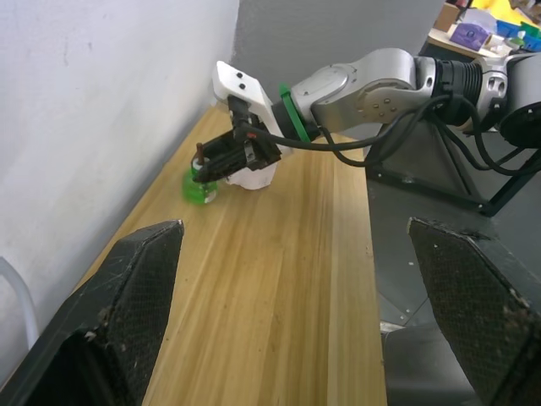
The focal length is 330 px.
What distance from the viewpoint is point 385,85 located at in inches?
11.35

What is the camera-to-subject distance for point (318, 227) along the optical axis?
423 millimetres

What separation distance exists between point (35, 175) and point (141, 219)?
0.433ft

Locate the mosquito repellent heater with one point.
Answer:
(254, 175)

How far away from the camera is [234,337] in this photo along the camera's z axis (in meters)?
0.301

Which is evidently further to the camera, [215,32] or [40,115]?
[215,32]

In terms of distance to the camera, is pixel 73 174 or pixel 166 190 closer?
pixel 73 174

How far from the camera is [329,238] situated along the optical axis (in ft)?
1.351

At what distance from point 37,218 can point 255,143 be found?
200 mm

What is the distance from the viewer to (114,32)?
0.300 metres

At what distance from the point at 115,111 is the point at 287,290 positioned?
25.6 centimetres

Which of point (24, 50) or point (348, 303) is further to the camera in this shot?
point (348, 303)

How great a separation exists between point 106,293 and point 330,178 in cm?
45.9

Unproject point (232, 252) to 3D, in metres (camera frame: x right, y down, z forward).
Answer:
(-0.038, 0.056, 0.368)

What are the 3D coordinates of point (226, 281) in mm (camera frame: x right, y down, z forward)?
(-43, 81, 341)

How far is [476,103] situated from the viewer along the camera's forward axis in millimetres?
293

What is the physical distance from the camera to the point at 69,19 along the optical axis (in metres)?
0.244

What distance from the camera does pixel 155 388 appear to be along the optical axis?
25.9 centimetres
